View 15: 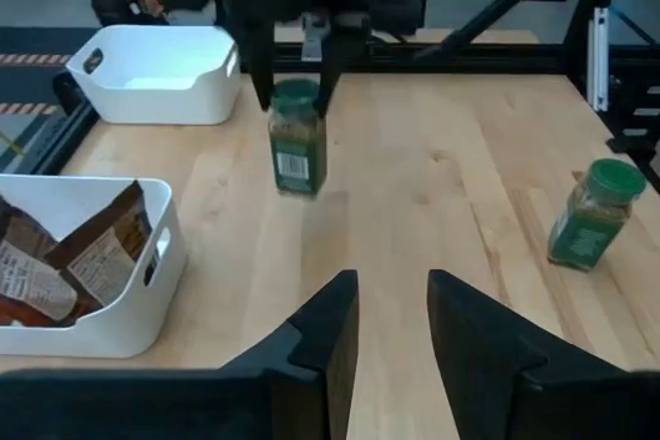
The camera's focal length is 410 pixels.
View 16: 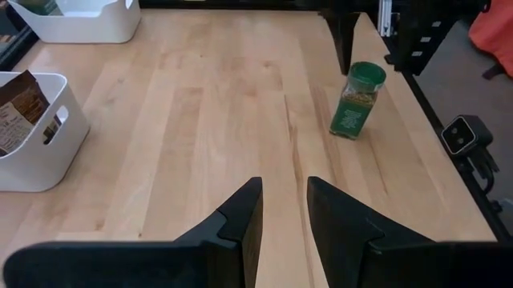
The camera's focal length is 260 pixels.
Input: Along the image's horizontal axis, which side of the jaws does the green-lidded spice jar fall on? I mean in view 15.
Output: right
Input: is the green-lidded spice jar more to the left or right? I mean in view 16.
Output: right
